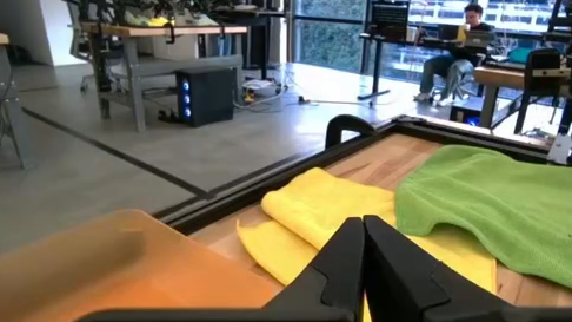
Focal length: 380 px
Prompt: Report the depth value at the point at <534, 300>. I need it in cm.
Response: Around 33.3cm.

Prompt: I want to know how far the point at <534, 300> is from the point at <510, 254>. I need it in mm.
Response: About 64mm.

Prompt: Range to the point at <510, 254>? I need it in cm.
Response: About 38.8cm.

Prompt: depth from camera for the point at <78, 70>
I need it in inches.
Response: It's roughly 207.1in from the lens.

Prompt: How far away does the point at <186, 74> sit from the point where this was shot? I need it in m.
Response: Approximately 3.241m.

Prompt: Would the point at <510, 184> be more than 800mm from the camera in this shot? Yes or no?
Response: no

